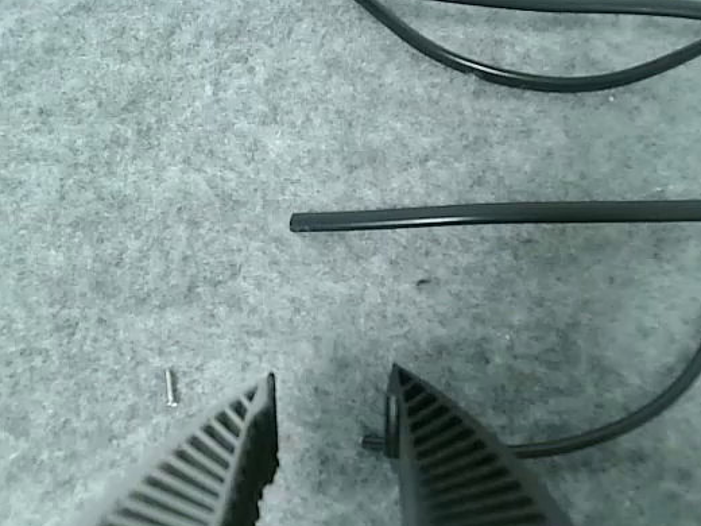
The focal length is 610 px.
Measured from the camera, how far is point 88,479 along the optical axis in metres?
0.153

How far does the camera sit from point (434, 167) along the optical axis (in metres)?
0.169

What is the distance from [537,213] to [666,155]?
38 millimetres

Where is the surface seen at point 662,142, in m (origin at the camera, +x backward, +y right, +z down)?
(-0.164, 0.083, -0.032)

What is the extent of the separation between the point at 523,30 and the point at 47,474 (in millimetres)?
177

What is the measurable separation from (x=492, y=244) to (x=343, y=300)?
42 millimetres

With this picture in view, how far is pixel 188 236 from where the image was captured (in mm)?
171

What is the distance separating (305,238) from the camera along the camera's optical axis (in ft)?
0.547

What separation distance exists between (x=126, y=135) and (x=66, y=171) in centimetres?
2.0

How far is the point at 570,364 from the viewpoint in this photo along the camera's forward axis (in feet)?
0.489

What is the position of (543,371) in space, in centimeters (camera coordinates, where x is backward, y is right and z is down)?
(-14.9, 4.7, 2.7)

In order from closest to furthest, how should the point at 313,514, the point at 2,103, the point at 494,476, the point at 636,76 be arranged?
the point at 494,476
the point at 313,514
the point at 636,76
the point at 2,103

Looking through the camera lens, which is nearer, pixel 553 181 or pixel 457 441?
pixel 457 441

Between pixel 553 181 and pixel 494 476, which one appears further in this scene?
pixel 553 181

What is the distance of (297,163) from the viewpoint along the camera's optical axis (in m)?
0.174

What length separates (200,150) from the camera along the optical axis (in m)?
0.179

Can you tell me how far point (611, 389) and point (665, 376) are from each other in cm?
1.3

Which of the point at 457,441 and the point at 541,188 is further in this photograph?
the point at 541,188

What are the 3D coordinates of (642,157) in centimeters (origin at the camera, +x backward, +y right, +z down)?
(-16.4, 7.7, -2.8)

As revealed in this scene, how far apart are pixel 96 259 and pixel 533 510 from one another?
0.442 feet

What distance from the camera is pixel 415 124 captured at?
174mm

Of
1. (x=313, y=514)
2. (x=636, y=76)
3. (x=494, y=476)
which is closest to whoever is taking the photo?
(x=494, y=476)

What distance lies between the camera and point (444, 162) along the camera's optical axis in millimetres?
169
